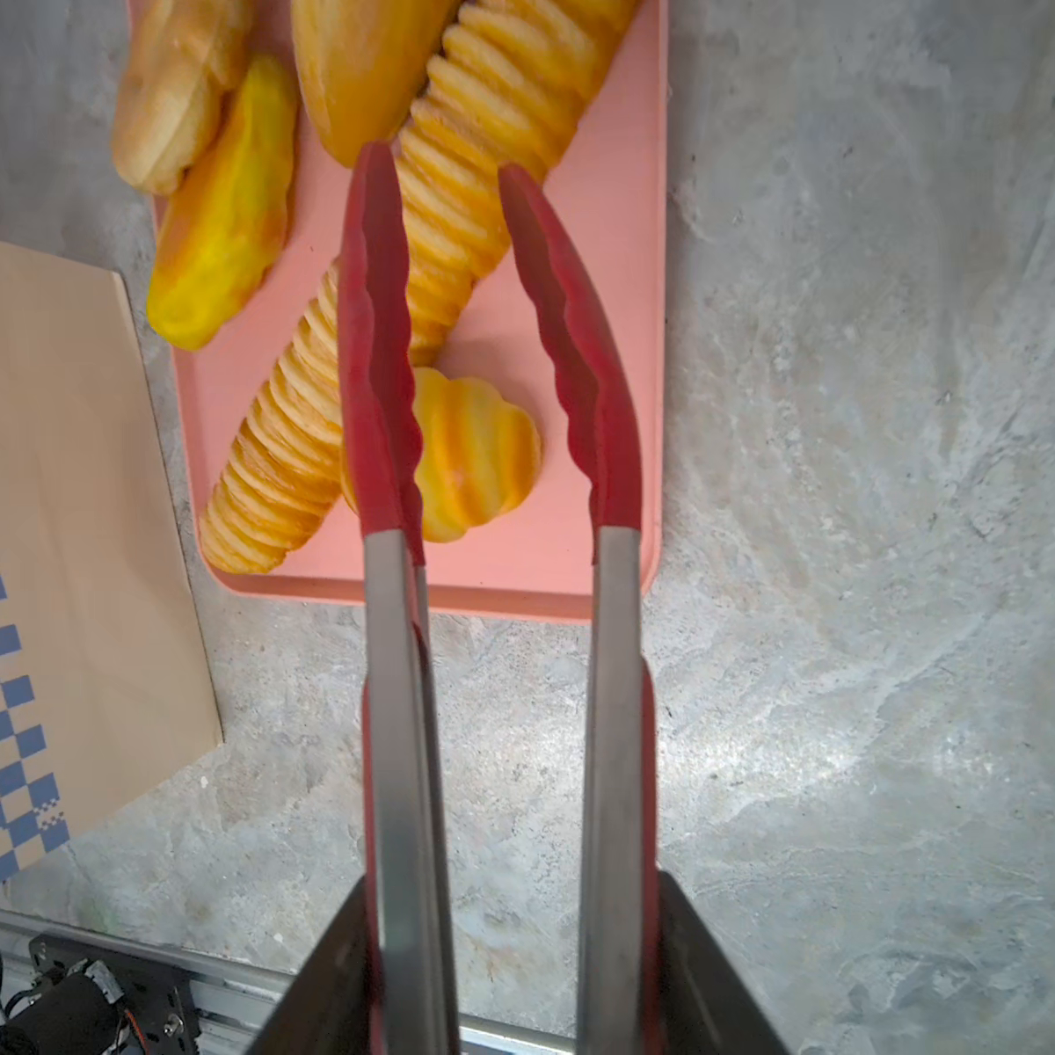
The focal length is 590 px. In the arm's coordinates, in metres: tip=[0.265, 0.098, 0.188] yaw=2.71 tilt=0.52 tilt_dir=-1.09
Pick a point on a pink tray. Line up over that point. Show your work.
Pink tray: pixel (517, 569)
Where the gripper would land: (520, 899)
Gap right in the picture ≈ -0.080 m
Gap up in the picture ≈ 0.017 m
Picture right, in the arm's axes = (cos(yaw), sin(yaw)) = (cos(2.71), sin(2.71)) = (-0.908, 0.418)
Picture up, in the arm's axes = (-sin(yaw), cos(yaw)) = (-0.418, -0.908)
Move = gap right * picture right + gap up * picture up = -0.080 * (-0.908, 0.418) + 0.017 * (-0.418, -0.908) = (0.066, -0.049) m
Goal = tip + move = (0.265, 0.098) + (0.066, -0.049) = (0.331, 0.049) m
Distance to move = sqrt(0.066^2 + (-0.049)^2) = 0.082 m
Already lined up (within 0.02 m)? 0.082 >= 0.02, so no
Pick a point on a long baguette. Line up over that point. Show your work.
Long baguette: pixel (517, 75)
Where the gripper would land: (520, 899)
Gap right in the picture ≈ -0.064 m
Gap up in the picture ≈ 0.191 m
Picture right, in the arm's axes = (cos(yaw), sin(yaw)) = (cos(2.71), sin(2.71)) = (-0.908, 0.418)
Picture up, in the arm's axes = (-sin(yaw), cos(yaw)) = (-0.418, -0.908)
Move = gap right * picture right + gap up * picture up = -0.064 * (-0.908, 0.418) + 0.191 * (-0.418, -0.908) = (-0.022, -0.200) m
Goal = tip + move = (0.265, 0.098) + (-0.022, -0.200) = (0.243, -0.102) m
Distance to move = sqrt((-0.022)^2 + (-0.200)^2) = 0.201 m
Already lined up (within 0.02 m)? 0.201 >= 0.02, so no
